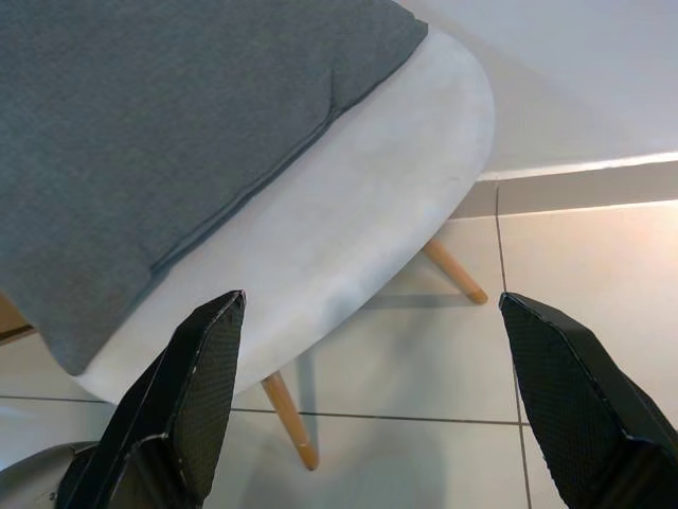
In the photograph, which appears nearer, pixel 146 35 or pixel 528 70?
pixel 146 35

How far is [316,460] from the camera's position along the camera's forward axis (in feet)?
1.999

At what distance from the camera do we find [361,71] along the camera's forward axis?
1.258 ft

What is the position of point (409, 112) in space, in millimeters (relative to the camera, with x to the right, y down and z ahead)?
(63, -119, 378)

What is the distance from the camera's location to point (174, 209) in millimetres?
326

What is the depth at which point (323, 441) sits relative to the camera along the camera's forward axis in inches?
24.56

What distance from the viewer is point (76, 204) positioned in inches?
11.82

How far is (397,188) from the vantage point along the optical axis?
35.3 centimetres

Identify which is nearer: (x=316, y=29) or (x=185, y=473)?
(x=185, y=473)

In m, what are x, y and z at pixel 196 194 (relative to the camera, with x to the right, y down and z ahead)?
(-0.109, -0.041, 0.331)

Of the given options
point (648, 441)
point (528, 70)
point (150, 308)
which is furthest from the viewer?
point (528, 70)

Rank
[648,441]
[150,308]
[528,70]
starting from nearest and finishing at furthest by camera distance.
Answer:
[648,441] < [150,308] < [528,70]

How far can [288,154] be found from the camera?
360 mm

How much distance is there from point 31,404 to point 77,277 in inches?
26.07

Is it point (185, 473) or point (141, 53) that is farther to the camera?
point (141, 53)

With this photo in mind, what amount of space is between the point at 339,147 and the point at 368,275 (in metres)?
0.107

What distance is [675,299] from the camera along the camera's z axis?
0.589 meters

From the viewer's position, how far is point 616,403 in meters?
0.070

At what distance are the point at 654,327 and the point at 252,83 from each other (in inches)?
23.51

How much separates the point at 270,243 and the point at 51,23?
0.214 meters

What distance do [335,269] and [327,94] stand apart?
15.6 centimetres

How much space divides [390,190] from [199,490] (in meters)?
0.296

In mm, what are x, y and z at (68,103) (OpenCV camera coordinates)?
(-185, -99, 294)
